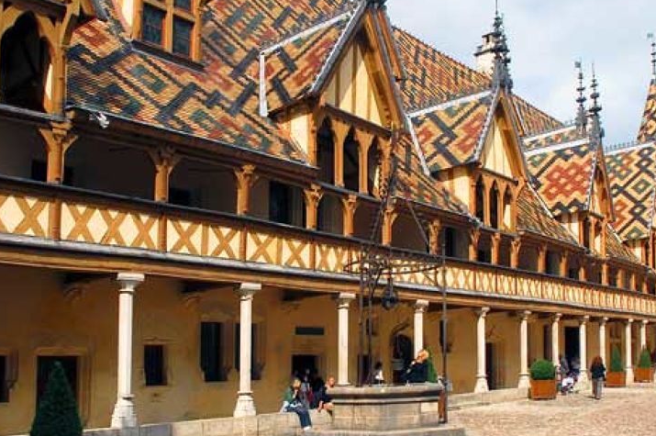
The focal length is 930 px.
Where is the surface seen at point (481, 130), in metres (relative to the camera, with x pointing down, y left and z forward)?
(-2.70, -4.74, 28.75)

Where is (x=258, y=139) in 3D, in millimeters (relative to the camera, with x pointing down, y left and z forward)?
(-1689, 1508, 20258)

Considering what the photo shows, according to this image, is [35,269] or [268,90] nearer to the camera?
[35,269]

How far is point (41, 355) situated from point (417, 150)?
15203mm

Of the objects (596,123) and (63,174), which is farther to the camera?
(596,123)

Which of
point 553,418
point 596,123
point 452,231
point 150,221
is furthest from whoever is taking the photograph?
point 596,123

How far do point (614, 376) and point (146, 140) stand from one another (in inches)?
939

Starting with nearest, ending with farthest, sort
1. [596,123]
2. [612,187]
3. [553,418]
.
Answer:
[553,418]
[596,123]
[612,187]

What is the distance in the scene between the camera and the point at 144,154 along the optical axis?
64.6ft

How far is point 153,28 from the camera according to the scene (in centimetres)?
2060

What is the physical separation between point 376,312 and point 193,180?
24.2 ft

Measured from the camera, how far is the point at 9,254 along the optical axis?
47.5ft

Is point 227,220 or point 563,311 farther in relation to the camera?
point 563,311

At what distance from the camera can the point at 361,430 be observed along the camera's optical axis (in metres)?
14.9

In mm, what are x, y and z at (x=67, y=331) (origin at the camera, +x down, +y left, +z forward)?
(2129, 4871, 17583)

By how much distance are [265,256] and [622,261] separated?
80.9 ft

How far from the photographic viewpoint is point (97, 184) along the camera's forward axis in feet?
61.9

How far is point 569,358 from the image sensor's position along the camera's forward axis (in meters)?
40.5

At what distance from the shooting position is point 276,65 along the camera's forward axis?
2346 centimetres

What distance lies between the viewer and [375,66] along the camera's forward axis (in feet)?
78.8

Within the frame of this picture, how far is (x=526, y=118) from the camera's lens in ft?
155

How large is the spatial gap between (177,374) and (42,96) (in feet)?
22.2

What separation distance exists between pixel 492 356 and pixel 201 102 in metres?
17.7
